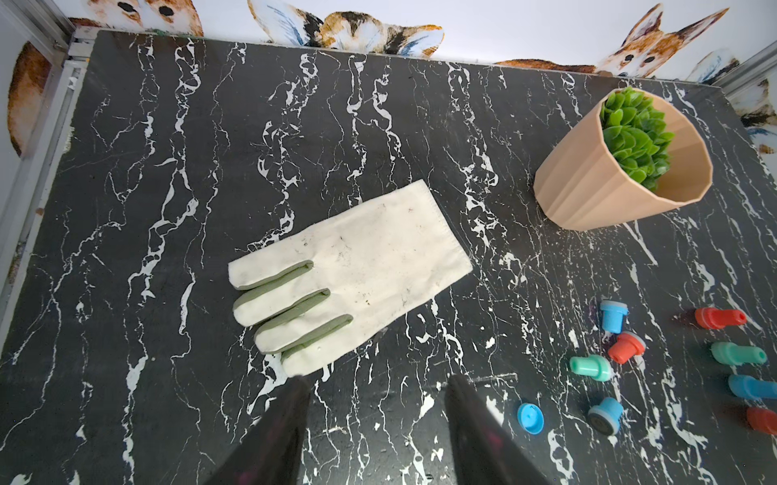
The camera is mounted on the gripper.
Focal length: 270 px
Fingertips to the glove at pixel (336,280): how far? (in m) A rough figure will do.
0.21
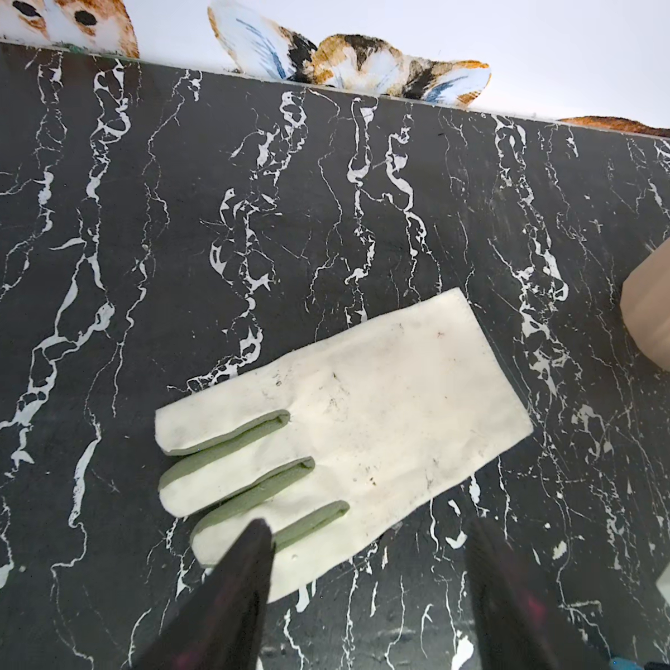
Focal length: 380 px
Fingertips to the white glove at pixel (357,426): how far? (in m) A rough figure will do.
0.18
